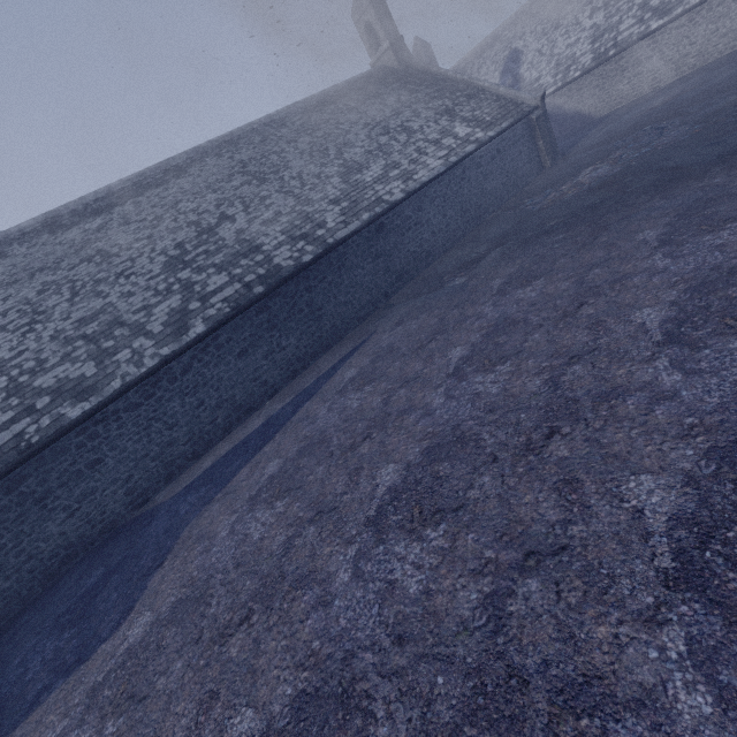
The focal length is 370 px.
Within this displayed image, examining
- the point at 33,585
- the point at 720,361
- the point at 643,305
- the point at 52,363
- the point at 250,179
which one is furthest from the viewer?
the point at 250,179

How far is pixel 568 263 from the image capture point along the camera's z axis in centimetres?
864

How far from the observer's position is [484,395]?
243 inches

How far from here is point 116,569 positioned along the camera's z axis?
26.1 feet

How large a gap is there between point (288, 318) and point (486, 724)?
1095 centimetres

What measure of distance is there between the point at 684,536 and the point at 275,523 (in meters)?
5.45

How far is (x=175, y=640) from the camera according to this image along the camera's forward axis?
5250 millimetres

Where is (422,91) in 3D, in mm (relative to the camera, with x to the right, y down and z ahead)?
(2820, -14585, 19406)

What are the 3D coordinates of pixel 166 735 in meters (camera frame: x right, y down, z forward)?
(-2.26, 4.10, 4.12)

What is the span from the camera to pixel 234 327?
11.3m

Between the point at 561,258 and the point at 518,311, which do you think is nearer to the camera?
the point at 518,311

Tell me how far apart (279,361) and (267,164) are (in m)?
9.25

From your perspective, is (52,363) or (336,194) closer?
(52,363)

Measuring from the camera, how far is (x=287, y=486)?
7070mm

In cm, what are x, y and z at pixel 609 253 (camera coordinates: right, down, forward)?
(520, -247, 794)

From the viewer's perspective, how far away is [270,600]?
195 inches

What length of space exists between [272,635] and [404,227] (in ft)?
45.1

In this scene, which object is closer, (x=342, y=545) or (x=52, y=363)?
(x=342, y=545)

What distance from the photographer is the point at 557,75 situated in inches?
981

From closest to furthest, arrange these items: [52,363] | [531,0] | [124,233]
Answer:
1. [52,363]
2. [124,233]
3. [531,0]

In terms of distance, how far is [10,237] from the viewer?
1305 centimetres

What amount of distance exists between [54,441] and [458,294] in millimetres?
11144

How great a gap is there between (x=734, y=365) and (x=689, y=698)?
3.49m
